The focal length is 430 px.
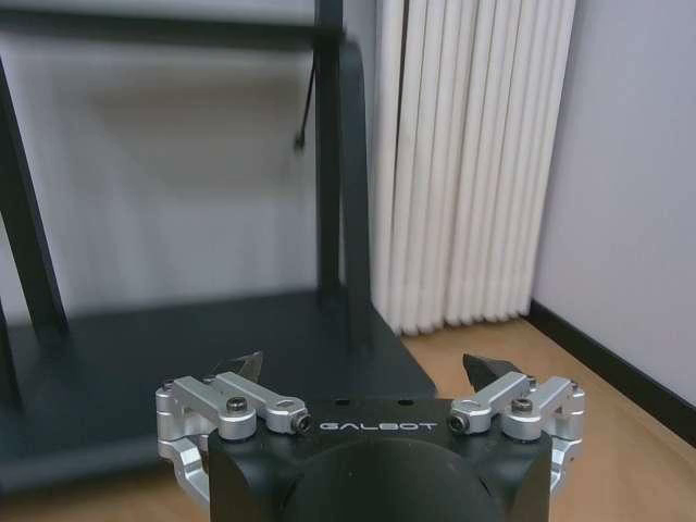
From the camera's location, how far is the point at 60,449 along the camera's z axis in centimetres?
50.6

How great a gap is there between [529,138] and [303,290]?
55.3cm

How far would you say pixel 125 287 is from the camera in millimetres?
892

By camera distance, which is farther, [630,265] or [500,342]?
[500,342]

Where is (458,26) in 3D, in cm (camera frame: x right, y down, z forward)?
(19.9, -41.1, 73.0)

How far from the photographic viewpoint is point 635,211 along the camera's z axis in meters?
0.730

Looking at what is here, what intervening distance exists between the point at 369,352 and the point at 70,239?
2.061ft

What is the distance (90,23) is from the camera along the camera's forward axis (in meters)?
0.541

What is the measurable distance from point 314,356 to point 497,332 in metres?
0.480

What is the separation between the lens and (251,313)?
2.724 feet

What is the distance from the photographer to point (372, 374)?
0.660 m

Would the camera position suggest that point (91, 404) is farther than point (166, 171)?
No

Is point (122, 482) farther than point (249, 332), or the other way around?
point (249, 332)

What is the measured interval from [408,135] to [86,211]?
0.636m

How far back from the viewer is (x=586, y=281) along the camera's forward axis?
2.765 ft

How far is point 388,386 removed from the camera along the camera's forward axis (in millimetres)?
635

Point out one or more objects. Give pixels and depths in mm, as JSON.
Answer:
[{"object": "curtain", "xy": [463, 162], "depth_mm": 825}]

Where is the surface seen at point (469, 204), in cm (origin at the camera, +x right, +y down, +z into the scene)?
(25.4, -11.9, 85.6)
